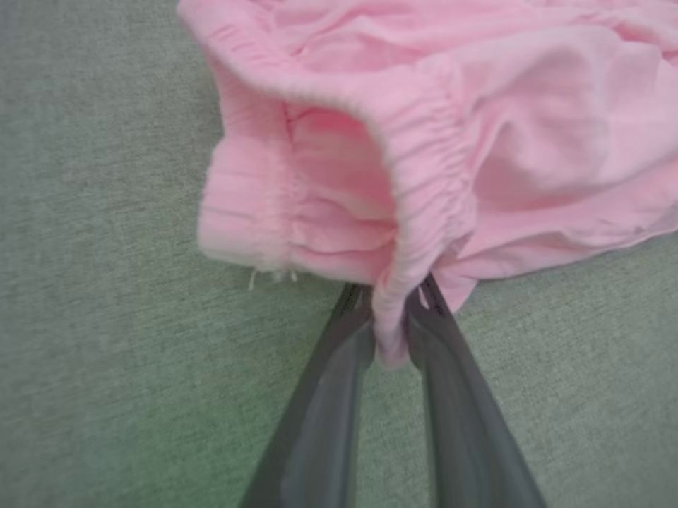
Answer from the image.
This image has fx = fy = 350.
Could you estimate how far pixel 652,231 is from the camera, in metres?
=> approximately 0.130m
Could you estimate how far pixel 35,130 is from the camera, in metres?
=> approximately 0.117m
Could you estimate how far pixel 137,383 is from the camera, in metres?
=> approximately 0.102m
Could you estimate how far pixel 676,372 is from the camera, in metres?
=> approximately 0.125m
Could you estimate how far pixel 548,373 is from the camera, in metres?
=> approximately 0.118m
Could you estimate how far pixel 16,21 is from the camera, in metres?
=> approximately 0.129m
